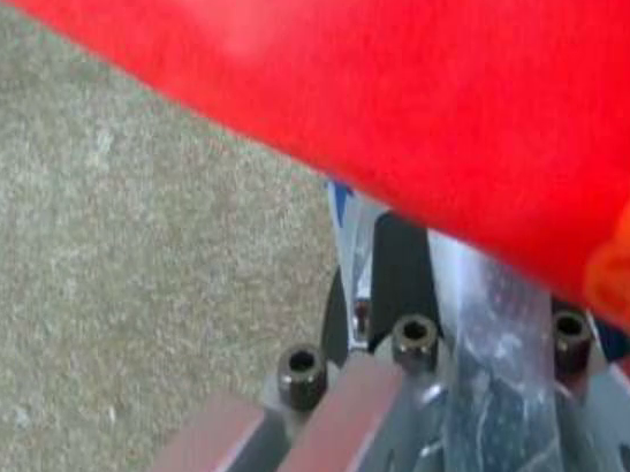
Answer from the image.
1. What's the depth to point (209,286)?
437 mm
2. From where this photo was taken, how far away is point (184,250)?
442 mm
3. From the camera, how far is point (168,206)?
450 mm
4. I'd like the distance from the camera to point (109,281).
436 mm
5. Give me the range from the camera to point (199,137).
463 mm
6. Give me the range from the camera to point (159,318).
431 mm
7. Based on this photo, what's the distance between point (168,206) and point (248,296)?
81 mm
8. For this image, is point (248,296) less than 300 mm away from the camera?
no
